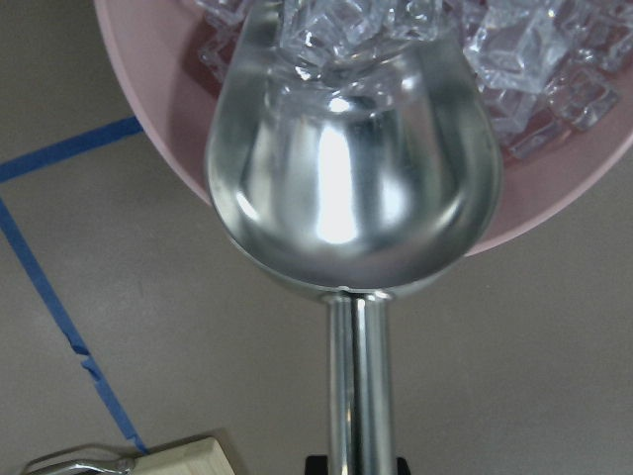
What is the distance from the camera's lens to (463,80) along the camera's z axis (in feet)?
0.529

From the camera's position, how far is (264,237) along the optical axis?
0.458ft

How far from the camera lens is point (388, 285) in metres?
0.132

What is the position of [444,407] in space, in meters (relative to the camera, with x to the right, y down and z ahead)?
(0.089, 0.120, 0.319)

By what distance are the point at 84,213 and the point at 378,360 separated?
8.70 inches

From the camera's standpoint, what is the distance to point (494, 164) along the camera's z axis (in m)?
0.151

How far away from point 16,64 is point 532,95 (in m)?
0.261

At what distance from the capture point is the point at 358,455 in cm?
11.5

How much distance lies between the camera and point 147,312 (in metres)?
0.296

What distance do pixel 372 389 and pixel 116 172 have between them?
210 millimetres

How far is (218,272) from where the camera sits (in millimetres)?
286

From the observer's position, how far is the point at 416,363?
308 mm

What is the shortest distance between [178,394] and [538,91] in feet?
0.929

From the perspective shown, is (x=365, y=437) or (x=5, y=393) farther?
(x=5, y=393)

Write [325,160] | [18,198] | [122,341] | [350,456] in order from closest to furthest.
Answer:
[350,456] < [325,160] < [18,198] < [122,341]

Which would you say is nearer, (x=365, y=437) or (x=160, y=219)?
(x=365, y=437)

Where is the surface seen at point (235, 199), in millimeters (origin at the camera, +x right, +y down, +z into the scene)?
(-26, -11, 144)

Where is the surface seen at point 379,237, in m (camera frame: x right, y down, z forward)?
(0.019, 0.001, 0.139)

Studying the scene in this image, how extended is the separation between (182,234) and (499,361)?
0.733ft

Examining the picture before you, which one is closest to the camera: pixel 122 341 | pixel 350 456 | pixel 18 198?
pixel 350 456

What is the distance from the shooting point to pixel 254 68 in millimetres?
161

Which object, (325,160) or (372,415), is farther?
(325,160)

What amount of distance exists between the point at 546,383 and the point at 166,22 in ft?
1.031
